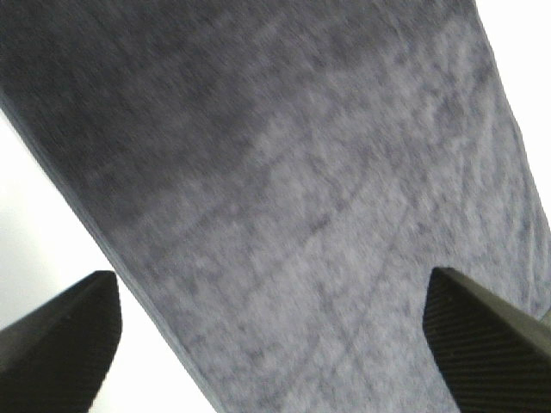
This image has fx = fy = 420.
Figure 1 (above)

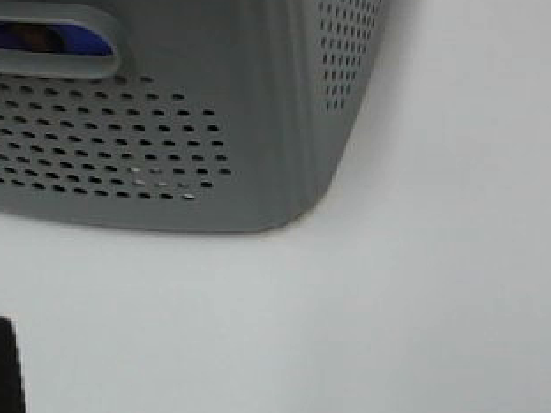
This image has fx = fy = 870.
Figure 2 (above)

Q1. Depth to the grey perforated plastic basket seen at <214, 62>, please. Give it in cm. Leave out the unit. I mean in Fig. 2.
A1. 34.0

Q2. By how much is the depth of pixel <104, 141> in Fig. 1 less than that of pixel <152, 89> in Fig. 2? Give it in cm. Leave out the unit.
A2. 13.3

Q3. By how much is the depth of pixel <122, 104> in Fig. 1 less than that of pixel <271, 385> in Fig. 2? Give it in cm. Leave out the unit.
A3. 17.2

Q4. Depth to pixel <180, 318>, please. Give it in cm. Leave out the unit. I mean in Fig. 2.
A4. 42.3

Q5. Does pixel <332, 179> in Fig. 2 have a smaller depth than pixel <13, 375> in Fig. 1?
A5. No.

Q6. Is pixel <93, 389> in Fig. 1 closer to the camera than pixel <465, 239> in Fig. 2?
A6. Yes.

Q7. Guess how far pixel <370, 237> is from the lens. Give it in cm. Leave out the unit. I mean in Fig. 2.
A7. 43.6

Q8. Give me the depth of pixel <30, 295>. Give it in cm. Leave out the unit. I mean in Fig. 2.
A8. 44.2

